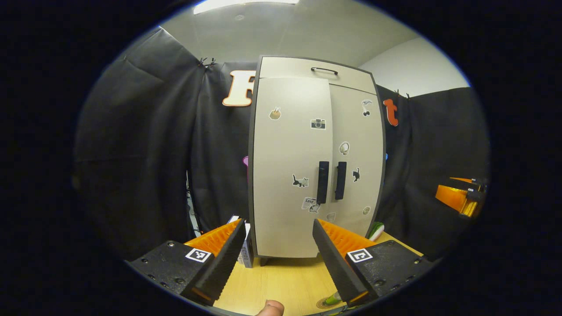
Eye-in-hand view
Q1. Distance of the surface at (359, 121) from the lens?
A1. approx. 434 millimeters

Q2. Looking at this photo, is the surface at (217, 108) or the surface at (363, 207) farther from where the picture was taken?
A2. the surface at (217, 108)

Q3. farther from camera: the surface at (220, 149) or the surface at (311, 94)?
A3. the surface at (220, 149)

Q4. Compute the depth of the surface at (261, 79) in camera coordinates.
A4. approx. 420 millimeters

